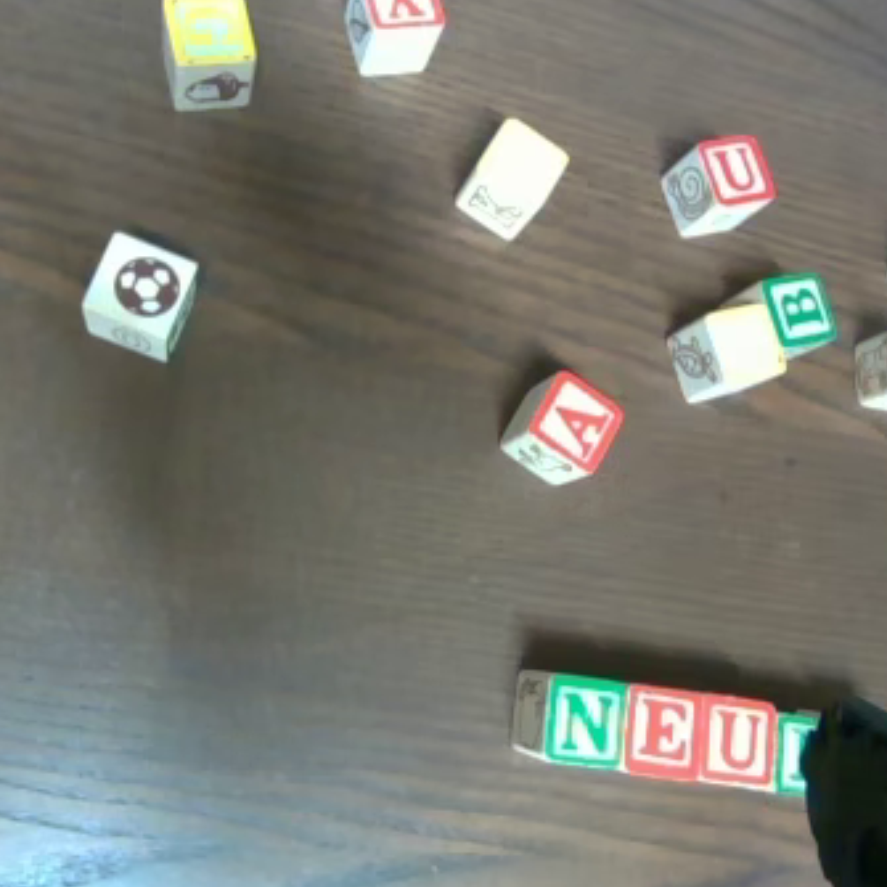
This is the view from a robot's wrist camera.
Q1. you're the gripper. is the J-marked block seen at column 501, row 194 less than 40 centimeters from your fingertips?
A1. Yes

